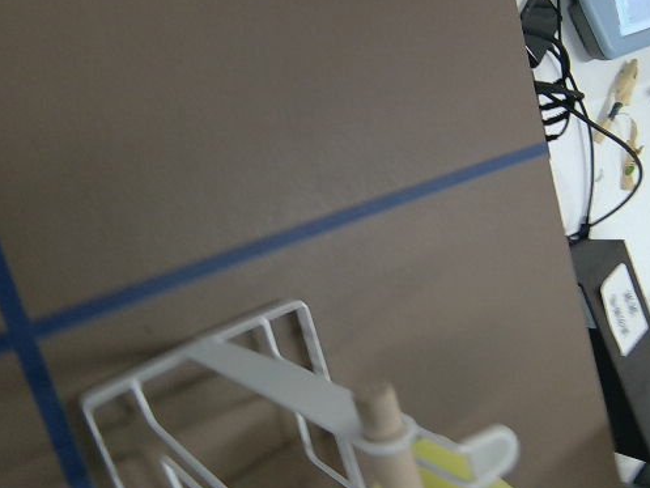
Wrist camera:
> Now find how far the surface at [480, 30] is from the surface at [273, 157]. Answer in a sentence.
The estimated distance from the surface at [480, 30] to the surface at [273, 157] is 200 mm.
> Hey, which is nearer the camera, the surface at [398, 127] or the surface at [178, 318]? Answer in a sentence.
Of the surface at [398, 127] and the surface at [178, 318], the lower depth value goes to the surface at [178, 318].
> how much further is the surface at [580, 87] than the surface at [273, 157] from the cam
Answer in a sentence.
The extra depth of the surface at [580, 87] over the surface at [273, 157] is 304 mm.
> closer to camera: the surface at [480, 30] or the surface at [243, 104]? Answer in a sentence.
Measured from the camera, the closer of the surface at [480, 30] and the surface at [243, 104] is the surface at [243, 104].
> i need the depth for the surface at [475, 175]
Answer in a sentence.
The scene depth at the surface at [475, 175] is 447 mm.
